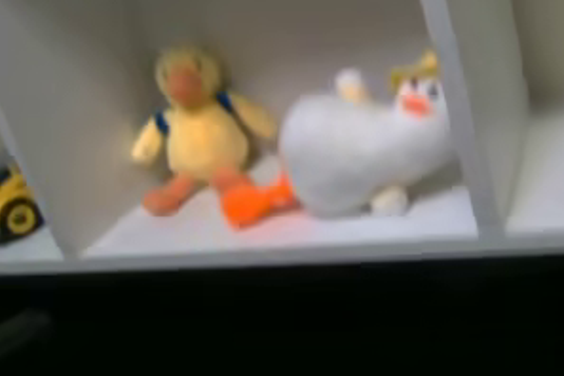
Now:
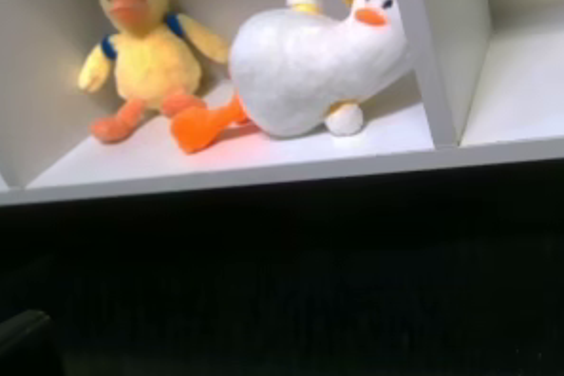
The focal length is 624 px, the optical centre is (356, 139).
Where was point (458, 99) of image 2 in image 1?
[500, 184]
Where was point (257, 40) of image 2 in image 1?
[307, 124]
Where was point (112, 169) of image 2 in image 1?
[163, 242]
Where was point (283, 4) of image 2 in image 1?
[331, 87]
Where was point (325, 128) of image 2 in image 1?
[370, 209]
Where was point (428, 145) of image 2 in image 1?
[473, 232]
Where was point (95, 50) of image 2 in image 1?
[149, 123]
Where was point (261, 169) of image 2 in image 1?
[307, 249]
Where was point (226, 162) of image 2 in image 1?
[274, 240]
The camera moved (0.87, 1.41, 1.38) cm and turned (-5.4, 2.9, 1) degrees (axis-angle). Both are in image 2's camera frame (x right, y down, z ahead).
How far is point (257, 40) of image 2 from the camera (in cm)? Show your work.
Same point in image 1: (307, 124)
Lens distortion: small
With the camera's turn undone = (307, 124) rotated by (5.4, -2.9, -1) degrees = (274, 66)
Shift in y = 66 − 40 = 26 px
Pixels from centre = 66 − 139 = -73 px
Depth = (focal length × move down − pixels from centre × move ahead) / shift = (624 × 1.41 − (-73) × 1.38) / 26 = (879.84 − (-100.74)) / 26 = 980.58 / 26 = 37.7 cm
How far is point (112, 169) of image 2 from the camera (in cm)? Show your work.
Same point in image 1: (163, 242)
Lens distortion: small
With the camera's turn undone = (163, 242) rotated by (5.4, -2.9, -1) degrees = (132, 187)
Shift in x = 132 − 112 = 20 px
Pixels from centre = 132 − 356 = -224 px
Depth = (focal length × move right − pixels from centre × move ahead) / shift = (624 × 0.87 − (-224) × 1.38) / 20 = (542.88 − (-309.12)) / 20 = 852 / 20 = 42.6 cm
